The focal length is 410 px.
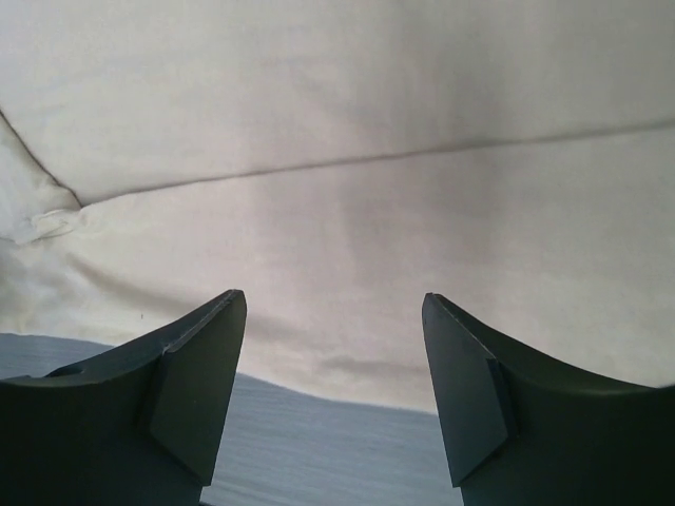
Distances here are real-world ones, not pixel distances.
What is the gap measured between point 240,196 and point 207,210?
0.100 ft

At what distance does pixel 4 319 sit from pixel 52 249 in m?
0.155

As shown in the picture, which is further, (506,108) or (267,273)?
(267,273)

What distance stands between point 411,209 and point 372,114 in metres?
0.051

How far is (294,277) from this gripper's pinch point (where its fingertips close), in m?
0.108

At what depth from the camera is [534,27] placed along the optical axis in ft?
0.539

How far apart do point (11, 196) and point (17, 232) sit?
0.115ft

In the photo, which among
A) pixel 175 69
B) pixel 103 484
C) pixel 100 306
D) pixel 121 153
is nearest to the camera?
pixel 103 484

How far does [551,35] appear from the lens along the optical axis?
0.163 metres

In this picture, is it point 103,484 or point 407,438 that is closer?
point 103,484

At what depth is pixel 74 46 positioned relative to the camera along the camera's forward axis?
28.1cm

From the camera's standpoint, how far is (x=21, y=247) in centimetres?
38.8

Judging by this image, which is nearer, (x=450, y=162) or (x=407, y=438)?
(x=450, y=162)

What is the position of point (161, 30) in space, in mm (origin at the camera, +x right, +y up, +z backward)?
(-106, 134, -245)

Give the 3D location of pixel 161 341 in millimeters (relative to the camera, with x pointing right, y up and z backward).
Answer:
(-41, -20, -94)

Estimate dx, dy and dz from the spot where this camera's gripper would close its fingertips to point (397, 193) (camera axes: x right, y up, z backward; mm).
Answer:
(32, 48, -60)

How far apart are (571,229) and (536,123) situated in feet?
0.158

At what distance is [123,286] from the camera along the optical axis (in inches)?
13.13

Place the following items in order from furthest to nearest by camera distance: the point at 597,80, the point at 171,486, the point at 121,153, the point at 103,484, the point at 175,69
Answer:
the point at 121,153 > the point at 175,69 > the point at 597,80 > the point at 171,486 > the point at 103,484

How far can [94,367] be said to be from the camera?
77 mm

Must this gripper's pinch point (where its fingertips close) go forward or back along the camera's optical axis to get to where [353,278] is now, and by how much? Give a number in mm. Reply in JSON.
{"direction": "forward", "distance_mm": 86}

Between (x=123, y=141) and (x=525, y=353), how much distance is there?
11.49 inches

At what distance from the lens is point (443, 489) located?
25.1 centimetres

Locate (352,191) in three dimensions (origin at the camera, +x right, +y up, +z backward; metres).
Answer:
(0.007, 0.033, -0.220)

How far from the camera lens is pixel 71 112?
302 millimetres

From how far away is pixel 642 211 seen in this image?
166mm

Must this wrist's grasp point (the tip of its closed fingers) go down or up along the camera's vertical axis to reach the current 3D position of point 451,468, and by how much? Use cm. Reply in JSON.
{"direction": "down", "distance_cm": 4.1}
